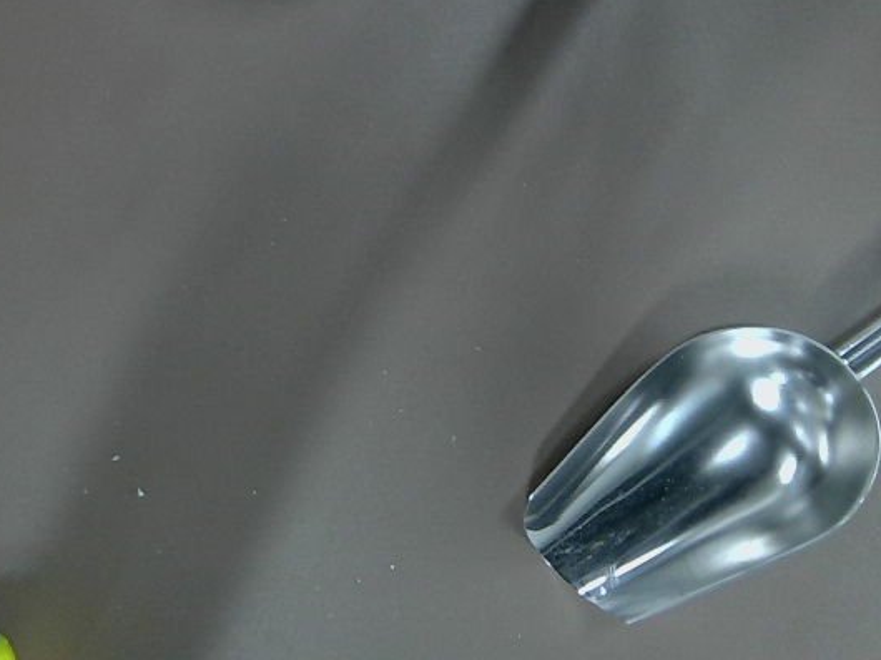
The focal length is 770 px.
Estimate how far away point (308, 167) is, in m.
0.349
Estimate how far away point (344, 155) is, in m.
0.350
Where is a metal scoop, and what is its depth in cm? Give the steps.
Location: (737, 453)
Opposite edges: (531, 541), (865, 389)
Apparent size = √((865 - 531)² + (541 - 389)²) = 367 px
True size ≈ 15.2 cm
Depth = focal length · true size / apparent size = 770 · 15.2 / 367 = 31.9 cm
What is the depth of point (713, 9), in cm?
35.2
